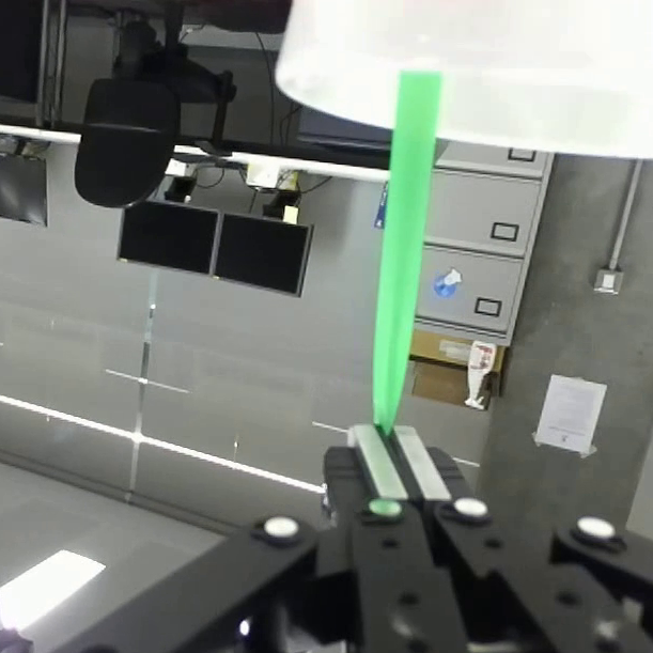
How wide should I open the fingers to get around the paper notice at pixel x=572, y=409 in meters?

Around 0.22 meters across.

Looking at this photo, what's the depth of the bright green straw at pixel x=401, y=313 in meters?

Roughly 0.16 meters from the viewpoint.

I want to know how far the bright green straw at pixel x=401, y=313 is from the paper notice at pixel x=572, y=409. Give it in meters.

About 3.13 meters.

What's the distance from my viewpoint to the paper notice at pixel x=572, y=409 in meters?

2.99 meters, roughly.

